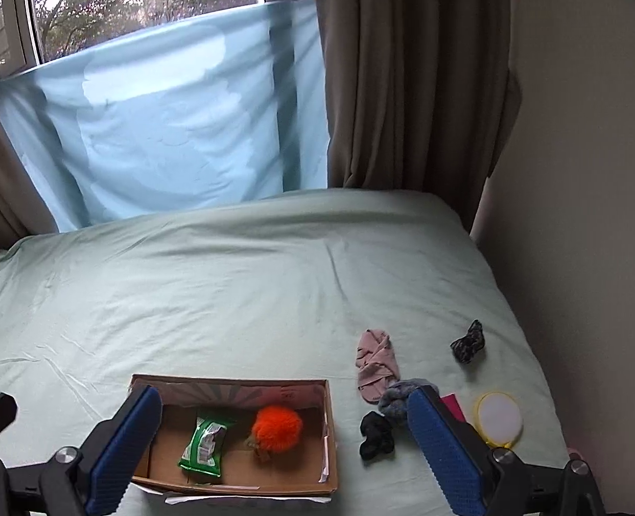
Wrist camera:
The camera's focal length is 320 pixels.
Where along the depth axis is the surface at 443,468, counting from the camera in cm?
7.5 centimetres.
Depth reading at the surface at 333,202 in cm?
85.0 centimetres.
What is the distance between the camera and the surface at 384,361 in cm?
51.9 centimetres.
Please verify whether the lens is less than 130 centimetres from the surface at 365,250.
Yes.
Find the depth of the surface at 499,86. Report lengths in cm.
70.2 centimetres.
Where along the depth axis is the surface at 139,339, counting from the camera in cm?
56.5 centimetres.
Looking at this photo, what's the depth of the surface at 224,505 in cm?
33.2 centimetres.
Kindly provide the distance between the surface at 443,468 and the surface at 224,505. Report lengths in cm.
42.3 centimetres.
